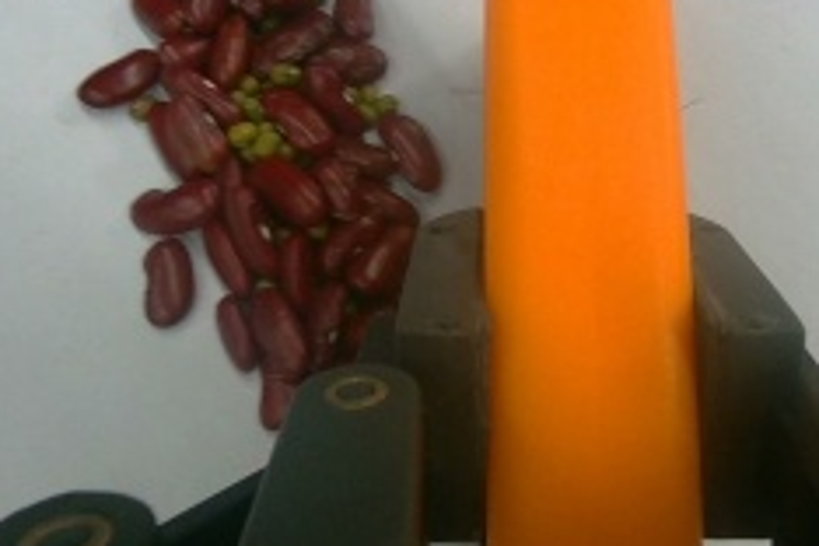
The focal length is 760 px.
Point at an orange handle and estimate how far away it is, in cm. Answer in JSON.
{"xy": [596, 474], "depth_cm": 7.7}
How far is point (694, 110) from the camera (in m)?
0.165
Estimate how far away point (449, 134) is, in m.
0.151
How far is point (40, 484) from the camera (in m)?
0.125
